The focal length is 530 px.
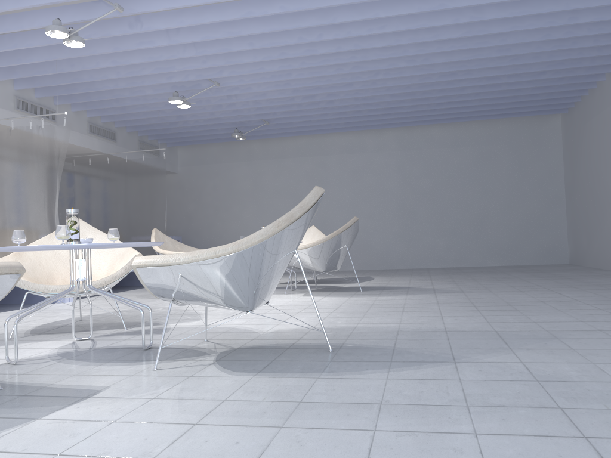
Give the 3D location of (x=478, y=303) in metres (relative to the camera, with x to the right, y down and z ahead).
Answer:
(1.30, 0.56, 3.97)

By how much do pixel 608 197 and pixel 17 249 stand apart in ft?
22.8

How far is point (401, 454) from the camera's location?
1208 millimetres

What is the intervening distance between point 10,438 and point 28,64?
5.42 m

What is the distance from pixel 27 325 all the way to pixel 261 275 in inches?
94.8

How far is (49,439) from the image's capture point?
55.3 inches

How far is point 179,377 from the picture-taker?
2.03m

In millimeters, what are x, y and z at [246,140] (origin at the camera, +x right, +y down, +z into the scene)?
(-1124, -1694, 10118)

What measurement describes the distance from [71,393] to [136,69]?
4.78 metres

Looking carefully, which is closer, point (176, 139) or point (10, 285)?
point (10, 285)

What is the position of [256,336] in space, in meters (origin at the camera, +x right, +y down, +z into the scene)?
(-0.27, 0.59, 2.89)

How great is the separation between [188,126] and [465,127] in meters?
4.77

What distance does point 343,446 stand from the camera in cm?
127

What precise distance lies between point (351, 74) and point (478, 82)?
5.58 ft

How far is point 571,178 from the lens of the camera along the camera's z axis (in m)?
8.51

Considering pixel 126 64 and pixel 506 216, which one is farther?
pixel 506 216

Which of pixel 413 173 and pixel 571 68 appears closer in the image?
pixel 571 68

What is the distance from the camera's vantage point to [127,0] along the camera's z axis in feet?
14.3

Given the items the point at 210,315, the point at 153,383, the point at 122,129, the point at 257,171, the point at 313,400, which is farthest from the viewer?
the point at 257,171

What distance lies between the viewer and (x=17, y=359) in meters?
2.38

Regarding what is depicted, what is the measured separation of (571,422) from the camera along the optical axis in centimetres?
137

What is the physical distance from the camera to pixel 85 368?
7.42 feet

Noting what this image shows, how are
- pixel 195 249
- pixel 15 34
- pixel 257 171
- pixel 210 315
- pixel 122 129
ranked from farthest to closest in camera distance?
pixel 257 171 → pixel 122 129 → pixel 195 249 → pixel 15 34 → pixel 210 315
